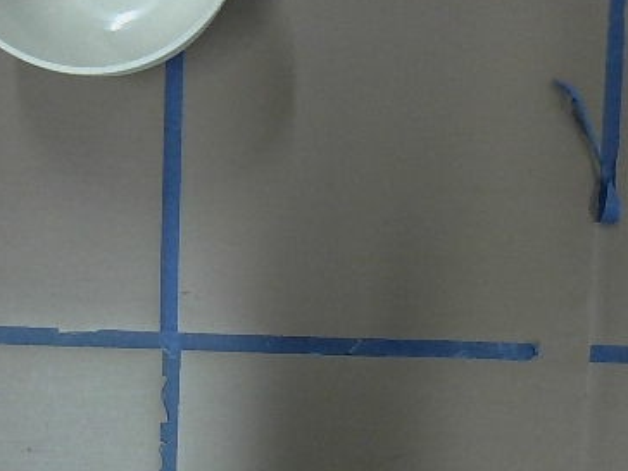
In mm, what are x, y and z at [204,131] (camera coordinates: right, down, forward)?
(-61, -57, 448)

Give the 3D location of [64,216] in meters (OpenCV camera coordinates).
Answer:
(-0.139, -0.011, 0.442)

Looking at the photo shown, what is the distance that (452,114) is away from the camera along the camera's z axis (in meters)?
0.457

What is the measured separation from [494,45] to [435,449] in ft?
0.748

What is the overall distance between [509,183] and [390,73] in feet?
0.297

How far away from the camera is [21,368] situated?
439mm

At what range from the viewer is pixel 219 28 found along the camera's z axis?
44.9 cm

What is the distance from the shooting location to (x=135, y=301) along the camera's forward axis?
444mm

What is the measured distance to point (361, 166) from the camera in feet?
1.486

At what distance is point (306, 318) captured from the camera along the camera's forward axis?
0.449 metres

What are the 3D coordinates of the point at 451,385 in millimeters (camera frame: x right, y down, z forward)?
(78, 85, 453)

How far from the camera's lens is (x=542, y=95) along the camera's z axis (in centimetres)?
46.0

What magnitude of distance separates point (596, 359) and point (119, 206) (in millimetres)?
282

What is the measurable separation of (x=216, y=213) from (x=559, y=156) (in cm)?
19.4

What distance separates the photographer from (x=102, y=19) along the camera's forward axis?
1.436ft

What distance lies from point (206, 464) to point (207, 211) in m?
0.144

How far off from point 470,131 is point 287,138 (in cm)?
10.2

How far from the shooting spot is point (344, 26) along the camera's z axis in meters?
0.454
